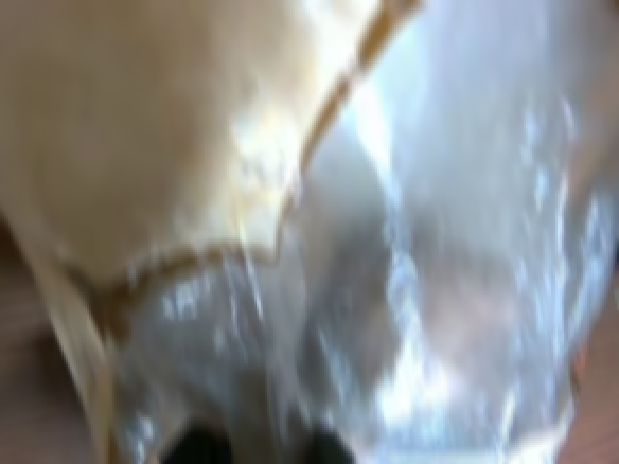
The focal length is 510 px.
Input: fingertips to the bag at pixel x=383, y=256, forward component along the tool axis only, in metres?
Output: approx. 0.03 meters
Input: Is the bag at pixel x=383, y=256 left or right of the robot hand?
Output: right
